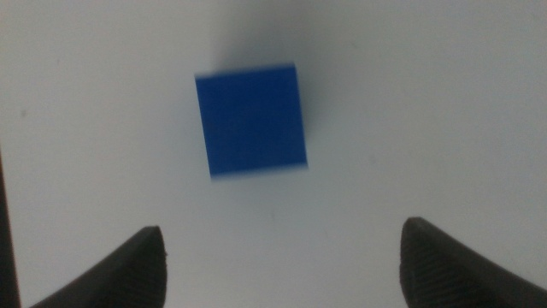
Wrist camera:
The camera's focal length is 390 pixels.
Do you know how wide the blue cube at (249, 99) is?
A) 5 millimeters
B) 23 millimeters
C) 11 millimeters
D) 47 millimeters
D) 47 millimeters
